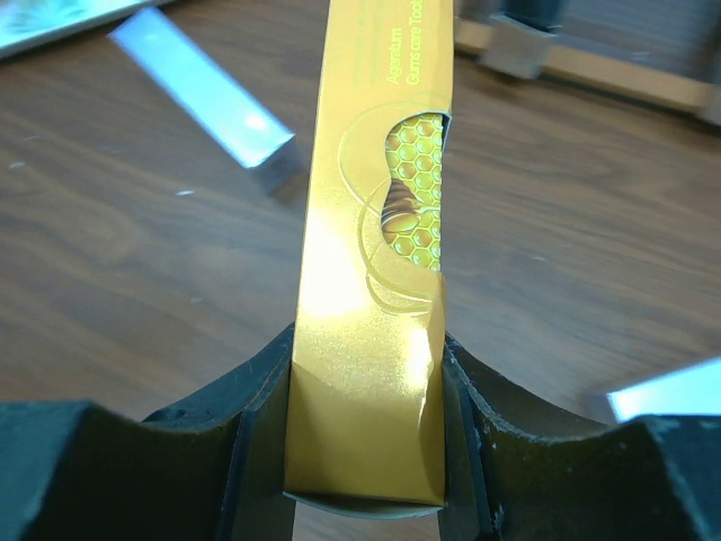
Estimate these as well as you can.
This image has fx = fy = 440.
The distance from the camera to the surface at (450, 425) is 9.9 cm.
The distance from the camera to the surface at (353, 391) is 10.6 cm.
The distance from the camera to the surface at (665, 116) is 34.2 cm.
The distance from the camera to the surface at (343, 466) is 10.1 cm.
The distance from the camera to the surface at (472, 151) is 34.4 cm.
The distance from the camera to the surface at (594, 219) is 32.5 cm.
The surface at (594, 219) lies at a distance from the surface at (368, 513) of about 29.2 cm.
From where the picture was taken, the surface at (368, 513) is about 10.8 cm away.
